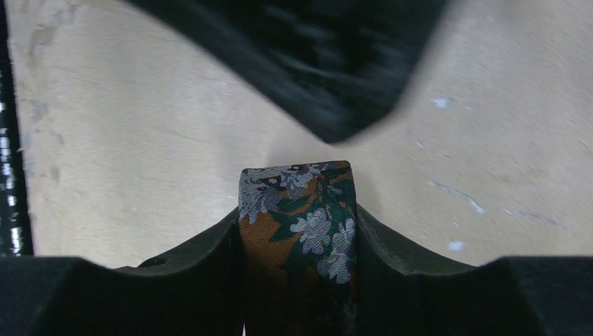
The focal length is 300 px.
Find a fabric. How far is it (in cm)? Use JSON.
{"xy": [297, 197], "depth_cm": 11.1}
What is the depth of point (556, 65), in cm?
14.0
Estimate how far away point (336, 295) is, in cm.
10.5
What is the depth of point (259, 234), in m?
0.107
